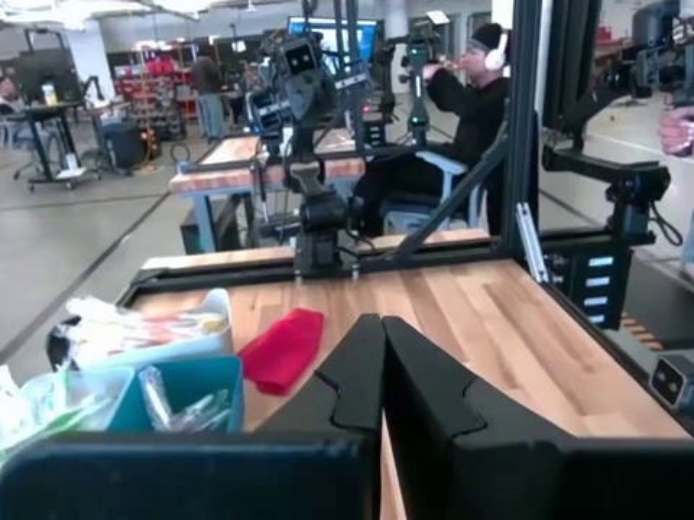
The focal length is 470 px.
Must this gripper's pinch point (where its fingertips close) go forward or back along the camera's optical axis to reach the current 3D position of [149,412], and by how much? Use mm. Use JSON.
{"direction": "forward", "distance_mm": 399}

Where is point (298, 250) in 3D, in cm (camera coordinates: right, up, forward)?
(-10.2, 2.0, 98.7)

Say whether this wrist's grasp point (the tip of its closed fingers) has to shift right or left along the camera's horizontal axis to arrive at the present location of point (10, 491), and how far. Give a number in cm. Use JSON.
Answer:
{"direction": "left", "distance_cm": 3.4}

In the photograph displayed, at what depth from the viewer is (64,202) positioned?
16.114 ft

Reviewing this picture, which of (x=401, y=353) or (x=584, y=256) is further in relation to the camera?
(x=584, y=256)

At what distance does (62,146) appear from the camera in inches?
207.20

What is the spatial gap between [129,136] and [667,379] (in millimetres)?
5649

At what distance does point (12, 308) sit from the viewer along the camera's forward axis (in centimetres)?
284.0

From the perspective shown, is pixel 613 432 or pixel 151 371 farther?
pixel 151 371

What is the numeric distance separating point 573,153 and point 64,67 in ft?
17.63

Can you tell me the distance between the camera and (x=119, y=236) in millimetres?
3909

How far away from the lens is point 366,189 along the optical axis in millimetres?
2316

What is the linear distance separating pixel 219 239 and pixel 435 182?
42.44 inches

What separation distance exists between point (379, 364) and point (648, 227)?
1.03 metres

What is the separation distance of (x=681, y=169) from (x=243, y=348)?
4.03 m

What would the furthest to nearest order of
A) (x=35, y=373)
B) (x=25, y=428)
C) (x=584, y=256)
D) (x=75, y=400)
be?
(x=35, y=373)
(x=584, y=256)
(x=75, y=400)
(x=25, y=428)

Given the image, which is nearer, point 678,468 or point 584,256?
point 678,468

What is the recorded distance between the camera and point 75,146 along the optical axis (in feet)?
17.69

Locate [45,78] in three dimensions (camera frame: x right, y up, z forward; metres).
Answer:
(-3.155, 1.899, 4.816)

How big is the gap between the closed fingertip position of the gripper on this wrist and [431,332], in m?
0.61

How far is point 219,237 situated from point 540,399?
176.3 cm

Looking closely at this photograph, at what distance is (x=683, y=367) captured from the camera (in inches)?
19.86

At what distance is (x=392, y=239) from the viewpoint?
1.06 metres

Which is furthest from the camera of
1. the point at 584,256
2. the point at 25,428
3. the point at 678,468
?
the point at 584,256

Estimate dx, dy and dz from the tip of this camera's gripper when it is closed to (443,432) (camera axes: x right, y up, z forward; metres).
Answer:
(0.005, -0.003, -0.047)

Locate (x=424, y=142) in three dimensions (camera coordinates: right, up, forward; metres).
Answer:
(0.347, 0.529, 2.115)

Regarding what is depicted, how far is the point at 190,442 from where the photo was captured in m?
0.04
